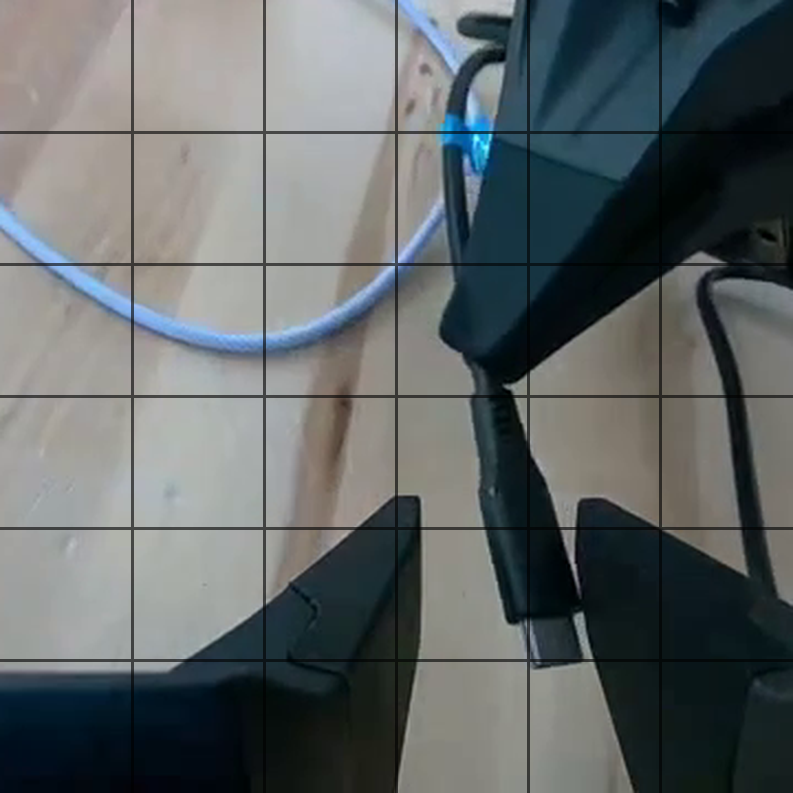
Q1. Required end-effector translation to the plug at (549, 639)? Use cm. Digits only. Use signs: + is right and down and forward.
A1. 0.6, 0.7, -1.7

